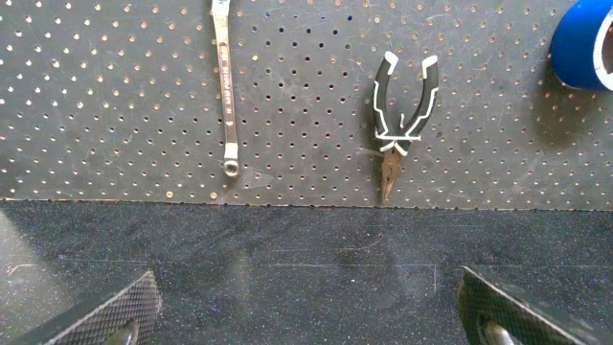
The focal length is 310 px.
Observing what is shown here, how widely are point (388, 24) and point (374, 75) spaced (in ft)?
0.16

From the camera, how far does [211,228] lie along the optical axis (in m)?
0.34

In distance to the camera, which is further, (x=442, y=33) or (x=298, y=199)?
(x=298, y=199)

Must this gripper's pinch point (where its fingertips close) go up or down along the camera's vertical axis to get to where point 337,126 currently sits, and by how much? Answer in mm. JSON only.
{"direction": "up", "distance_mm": 86}

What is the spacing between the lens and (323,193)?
14.63 inches

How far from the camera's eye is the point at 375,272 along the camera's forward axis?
29.5cm

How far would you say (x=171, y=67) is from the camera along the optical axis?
30.7 centimetres

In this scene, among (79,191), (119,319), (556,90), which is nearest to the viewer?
(119,319)

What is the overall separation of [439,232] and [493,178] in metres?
0.10

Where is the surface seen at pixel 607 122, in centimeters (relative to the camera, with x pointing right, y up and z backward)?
(34.0, 5.6, -34.0)

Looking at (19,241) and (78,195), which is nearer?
(19,241)

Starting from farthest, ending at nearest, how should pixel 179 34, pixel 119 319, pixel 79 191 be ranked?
pixel 79 191 → pixel 179 34 → pixel 119 319

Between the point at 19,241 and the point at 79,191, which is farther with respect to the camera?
the point at 79,191

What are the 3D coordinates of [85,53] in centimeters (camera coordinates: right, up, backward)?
(-20.8, 11.7, -29.9)

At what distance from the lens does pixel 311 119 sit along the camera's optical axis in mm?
332

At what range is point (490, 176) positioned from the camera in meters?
0.37

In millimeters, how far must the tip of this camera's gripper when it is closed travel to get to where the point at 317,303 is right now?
185

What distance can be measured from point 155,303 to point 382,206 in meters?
0.32

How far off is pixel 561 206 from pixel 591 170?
53mm

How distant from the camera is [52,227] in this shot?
33.0 centimetres

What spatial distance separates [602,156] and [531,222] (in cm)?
11.0

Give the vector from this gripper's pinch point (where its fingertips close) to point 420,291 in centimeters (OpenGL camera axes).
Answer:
(10.8, -7.1, -18.3)

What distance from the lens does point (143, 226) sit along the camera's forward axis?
33.7cm

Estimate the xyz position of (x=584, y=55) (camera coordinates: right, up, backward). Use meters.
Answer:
(0.256, 0.106, -0.277)

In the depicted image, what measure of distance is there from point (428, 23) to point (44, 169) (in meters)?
0.44

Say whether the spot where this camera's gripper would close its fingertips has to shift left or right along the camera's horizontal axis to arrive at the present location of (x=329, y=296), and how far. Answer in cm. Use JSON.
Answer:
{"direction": "right", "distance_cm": 2.5}

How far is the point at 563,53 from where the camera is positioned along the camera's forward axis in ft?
0.97
